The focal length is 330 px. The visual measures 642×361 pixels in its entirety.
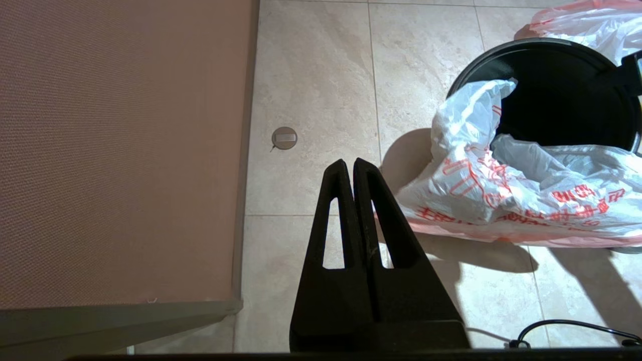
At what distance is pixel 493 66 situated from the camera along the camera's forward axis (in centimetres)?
51.4

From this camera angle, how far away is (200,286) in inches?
16.92

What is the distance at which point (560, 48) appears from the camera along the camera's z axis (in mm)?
490

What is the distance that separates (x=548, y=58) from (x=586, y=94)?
0.085m

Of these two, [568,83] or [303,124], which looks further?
[303,124]

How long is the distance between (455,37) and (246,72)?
1.988 feet

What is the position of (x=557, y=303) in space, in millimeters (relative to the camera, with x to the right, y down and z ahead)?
(489, 249, 650)

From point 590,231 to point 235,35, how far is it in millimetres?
669

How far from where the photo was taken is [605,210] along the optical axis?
0.396 m

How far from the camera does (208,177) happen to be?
1.548ft

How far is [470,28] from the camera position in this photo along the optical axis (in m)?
0.944

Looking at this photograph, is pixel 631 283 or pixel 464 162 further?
pixel 631 283

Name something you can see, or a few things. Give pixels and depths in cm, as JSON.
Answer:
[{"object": "bin", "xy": [551, 100], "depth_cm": 55.8}, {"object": "new bag", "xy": [501, 191], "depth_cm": 40.2}]

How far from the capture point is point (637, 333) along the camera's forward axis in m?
0.635

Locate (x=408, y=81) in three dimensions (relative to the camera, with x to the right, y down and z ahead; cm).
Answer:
(23.9, -26.0, 85.6)

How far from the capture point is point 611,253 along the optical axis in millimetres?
686

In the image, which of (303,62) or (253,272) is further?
(303,62)

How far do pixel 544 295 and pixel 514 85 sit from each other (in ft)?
1.401
